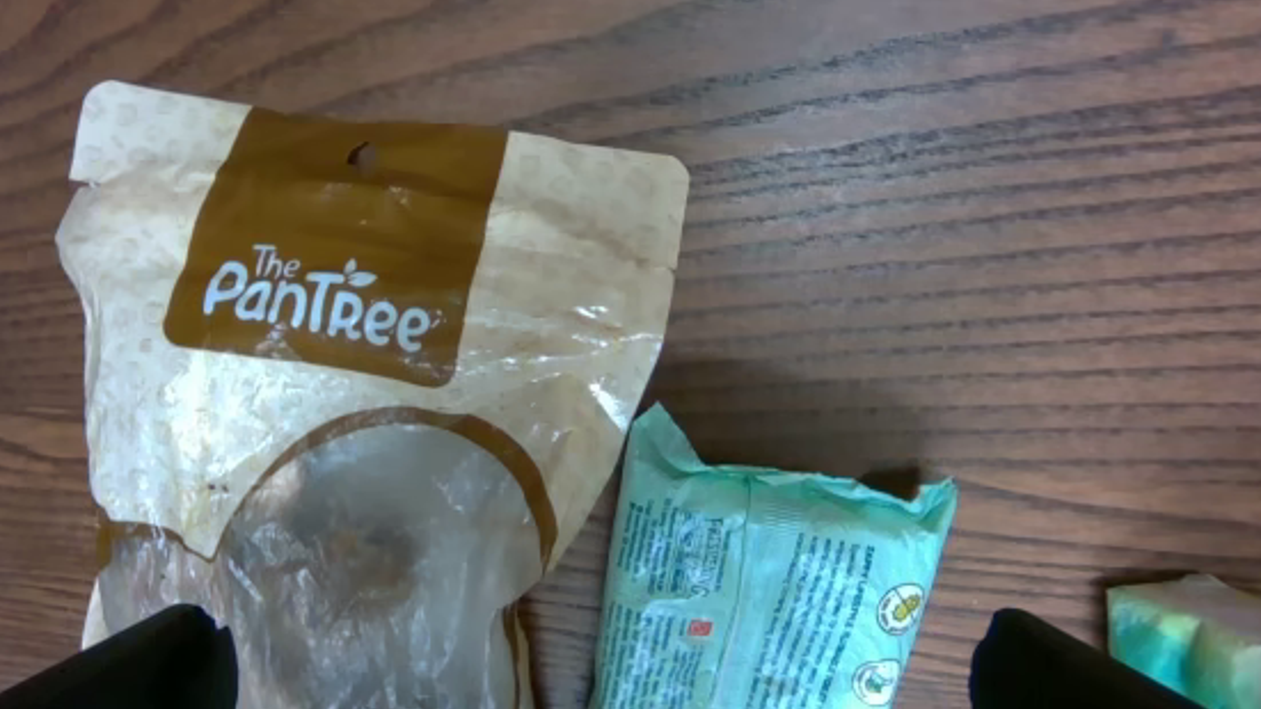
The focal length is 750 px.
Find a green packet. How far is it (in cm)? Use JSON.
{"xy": [772, 563], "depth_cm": 16.7}
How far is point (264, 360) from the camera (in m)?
0.17
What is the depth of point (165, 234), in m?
0.18
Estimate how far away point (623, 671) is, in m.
0.18
